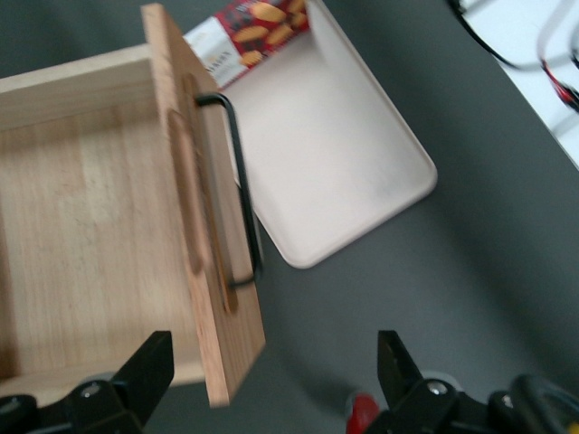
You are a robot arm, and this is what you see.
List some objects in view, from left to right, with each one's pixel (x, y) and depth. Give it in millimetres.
1. wooden drawer: [121, 213]; 351 mm
2. red almond snack package: [242, 34]; 479 mm
3. red object: [262, 27]; 487 mm
4. white plastic tray: [329, 157]; 545 mm
5. red object: [364, 409]; 482 mm

